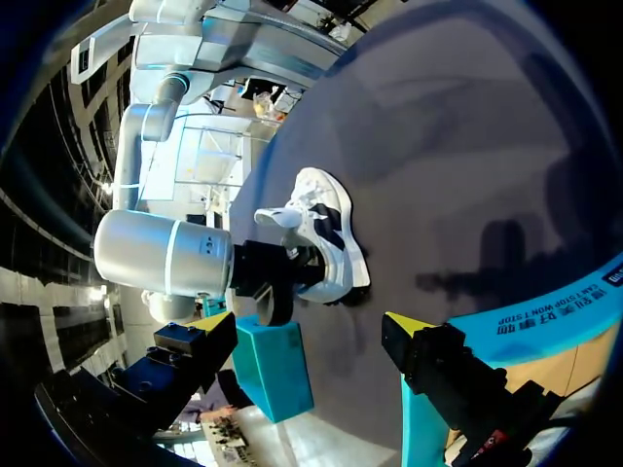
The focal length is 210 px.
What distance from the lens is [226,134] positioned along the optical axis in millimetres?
3091

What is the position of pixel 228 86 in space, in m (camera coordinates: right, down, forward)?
(-1.079, -2.015, 2.013)

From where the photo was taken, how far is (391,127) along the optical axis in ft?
0.999

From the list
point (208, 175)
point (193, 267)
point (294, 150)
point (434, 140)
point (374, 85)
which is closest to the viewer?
point (193, 267)

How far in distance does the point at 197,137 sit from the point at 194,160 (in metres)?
0.527

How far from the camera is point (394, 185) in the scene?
0.310 meters

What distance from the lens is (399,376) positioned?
0.914 feet

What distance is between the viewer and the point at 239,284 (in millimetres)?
258

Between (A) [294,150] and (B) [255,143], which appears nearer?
(A) [294,150]

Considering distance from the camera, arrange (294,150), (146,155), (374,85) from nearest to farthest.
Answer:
(374,85), (294,150), (146,155)

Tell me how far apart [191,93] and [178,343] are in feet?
2.971

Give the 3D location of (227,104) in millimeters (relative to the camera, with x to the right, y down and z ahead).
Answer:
(-1273, -2065, 2501)

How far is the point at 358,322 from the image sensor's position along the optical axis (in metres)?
0.367

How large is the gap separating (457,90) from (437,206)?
19.7 cm

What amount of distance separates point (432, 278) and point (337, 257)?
155mm

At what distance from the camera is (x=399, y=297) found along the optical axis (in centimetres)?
29.9

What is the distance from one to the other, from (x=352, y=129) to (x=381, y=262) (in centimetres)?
27.3

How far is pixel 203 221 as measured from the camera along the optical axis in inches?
160.68

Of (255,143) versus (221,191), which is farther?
(221,191)

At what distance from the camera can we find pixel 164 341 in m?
0.061

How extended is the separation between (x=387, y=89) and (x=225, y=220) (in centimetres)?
401.0

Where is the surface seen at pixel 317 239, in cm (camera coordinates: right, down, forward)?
(1.3, 0.2, 32.6)

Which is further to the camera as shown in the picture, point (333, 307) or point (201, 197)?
point (201, 197)
